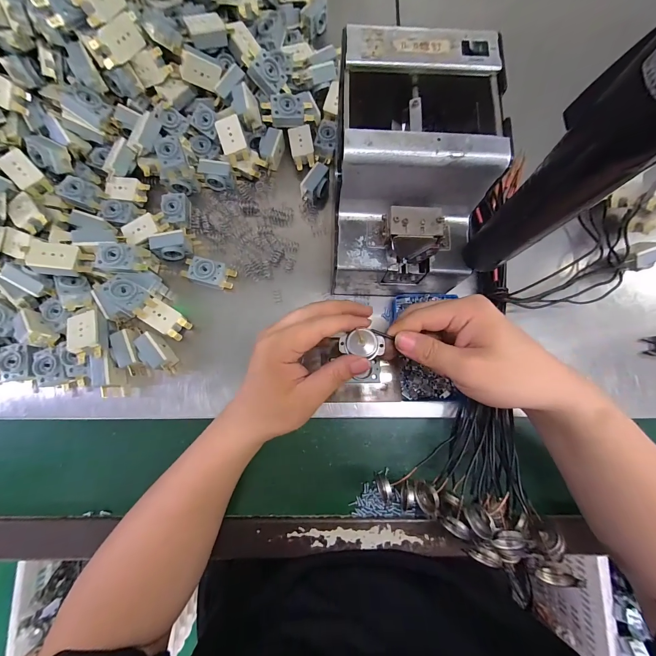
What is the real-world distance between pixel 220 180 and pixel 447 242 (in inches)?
10.33

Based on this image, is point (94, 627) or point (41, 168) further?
point (41, 168)

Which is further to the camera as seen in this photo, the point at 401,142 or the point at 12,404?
the point at 12,404

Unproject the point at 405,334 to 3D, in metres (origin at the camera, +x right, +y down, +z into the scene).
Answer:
(0.060, 0.005, 0.234)

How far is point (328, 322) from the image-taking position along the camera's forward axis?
229mm

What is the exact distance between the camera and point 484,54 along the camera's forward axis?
229 mm

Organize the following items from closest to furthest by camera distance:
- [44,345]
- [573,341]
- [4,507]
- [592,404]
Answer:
[592,404], [44,345], [573,341], [4,507]

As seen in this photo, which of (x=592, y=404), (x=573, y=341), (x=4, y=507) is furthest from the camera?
(x=4, y=507)

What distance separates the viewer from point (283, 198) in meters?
0.362

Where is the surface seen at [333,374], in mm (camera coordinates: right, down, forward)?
(4, 36, 230)

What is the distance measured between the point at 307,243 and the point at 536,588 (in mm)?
1270

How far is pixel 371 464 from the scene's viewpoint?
1.063ft

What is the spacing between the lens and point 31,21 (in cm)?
28.8

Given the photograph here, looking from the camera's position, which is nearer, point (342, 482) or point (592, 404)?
point (592, 404)

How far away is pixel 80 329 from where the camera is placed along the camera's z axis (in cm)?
27.9

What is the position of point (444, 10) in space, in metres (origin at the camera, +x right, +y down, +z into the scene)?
(0.162, -0.440, 0.413)

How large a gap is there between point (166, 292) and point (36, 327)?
121mm

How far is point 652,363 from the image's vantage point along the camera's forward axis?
12.70 inches

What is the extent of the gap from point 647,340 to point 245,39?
559mm

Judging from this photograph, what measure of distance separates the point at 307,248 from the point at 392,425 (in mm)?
224

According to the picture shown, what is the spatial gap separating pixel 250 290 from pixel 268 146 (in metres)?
0.171

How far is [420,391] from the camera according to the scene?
0.314m

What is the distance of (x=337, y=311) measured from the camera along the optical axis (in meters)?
0.242
